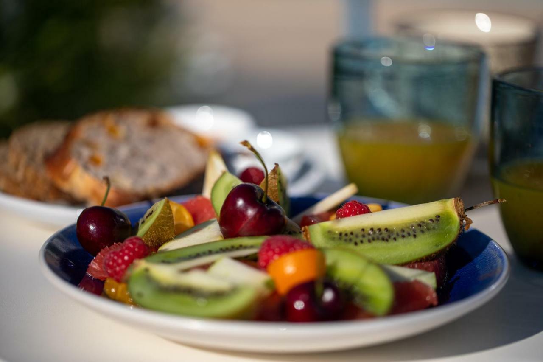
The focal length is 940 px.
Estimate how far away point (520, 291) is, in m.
0.454
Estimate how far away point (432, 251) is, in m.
0.412
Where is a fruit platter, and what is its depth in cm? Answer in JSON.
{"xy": [275, 265], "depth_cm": 38.0}
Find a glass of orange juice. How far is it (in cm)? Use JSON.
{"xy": [407, 114], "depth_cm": 59.6}
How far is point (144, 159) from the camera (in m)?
0.648
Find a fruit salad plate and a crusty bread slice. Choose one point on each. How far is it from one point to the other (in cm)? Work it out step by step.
Fruit salad plate: at (290, 337), depth ≈ 35.7 cm
Crusty bread slice: at (126, 156), depth ≈ 64.3 cm
Difference in the image plane ≈ 13.1 cm
Depth difference = 64.3 - 35.7 = 28.6 cm
Distance = √(difference in the image plane² + depth difference²) = √(13.1² + 28.6²) = 31.5 cm
